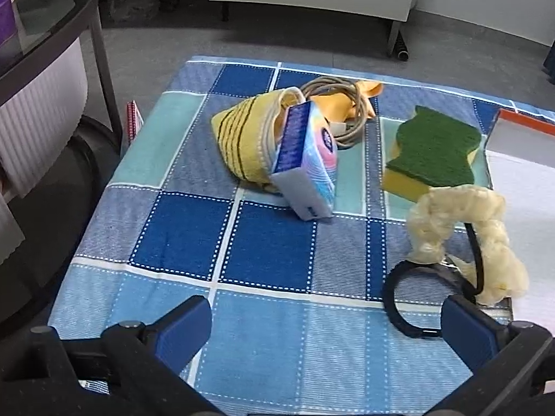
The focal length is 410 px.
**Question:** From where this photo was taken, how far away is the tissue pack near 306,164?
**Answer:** 10.2 inches

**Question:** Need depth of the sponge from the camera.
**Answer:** 13.0 inches

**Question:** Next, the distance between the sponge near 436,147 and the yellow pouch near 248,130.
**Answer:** 6.1 inches

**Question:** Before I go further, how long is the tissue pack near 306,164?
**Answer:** 3.4 inches

